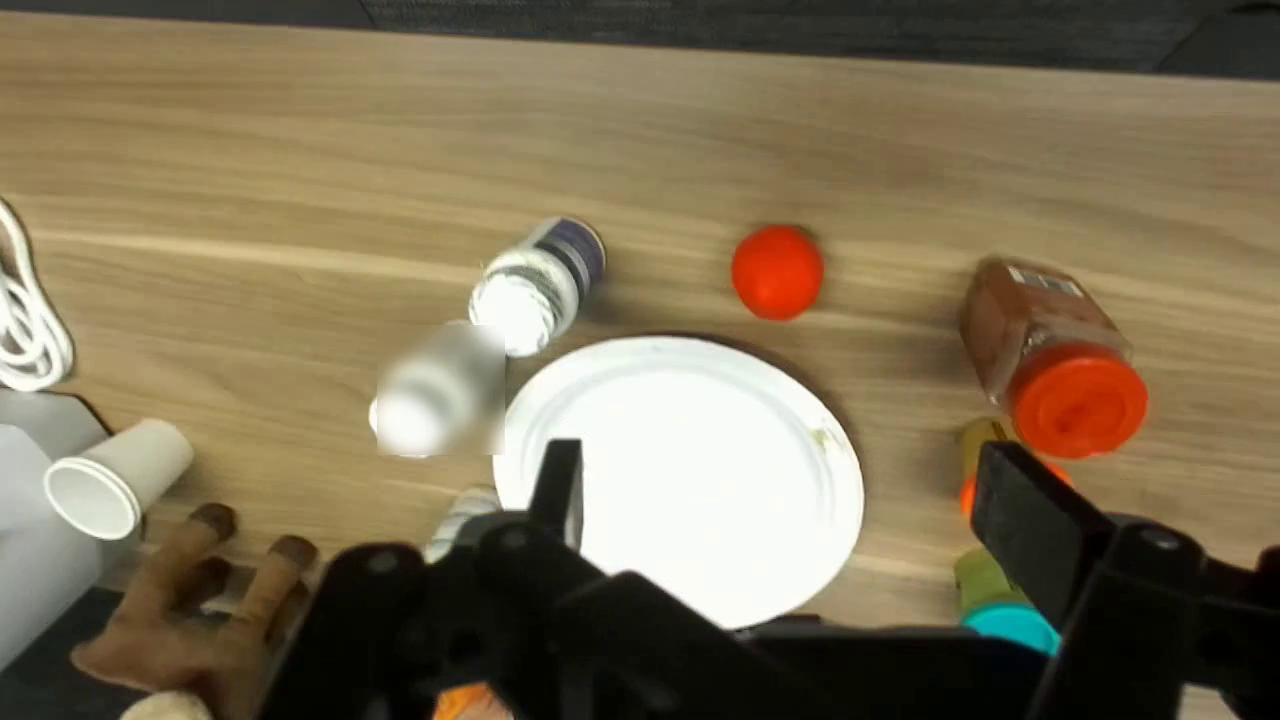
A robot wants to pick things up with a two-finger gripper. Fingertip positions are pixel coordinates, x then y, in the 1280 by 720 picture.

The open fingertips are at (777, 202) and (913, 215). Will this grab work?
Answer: No

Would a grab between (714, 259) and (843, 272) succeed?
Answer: Yes

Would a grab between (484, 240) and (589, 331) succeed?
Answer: Yes

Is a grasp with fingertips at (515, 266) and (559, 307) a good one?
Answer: No

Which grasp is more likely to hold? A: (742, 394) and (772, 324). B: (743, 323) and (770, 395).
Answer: A

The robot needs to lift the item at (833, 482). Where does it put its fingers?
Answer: [[755, 411], [803, 357]]

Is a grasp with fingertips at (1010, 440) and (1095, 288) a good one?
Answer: Yes

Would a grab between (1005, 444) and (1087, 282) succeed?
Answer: Yes

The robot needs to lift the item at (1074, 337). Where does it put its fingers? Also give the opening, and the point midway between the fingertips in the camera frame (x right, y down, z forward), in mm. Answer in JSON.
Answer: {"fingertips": [[945, 388], [1175, 338]], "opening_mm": 82, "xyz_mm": [162, 0, 290]}

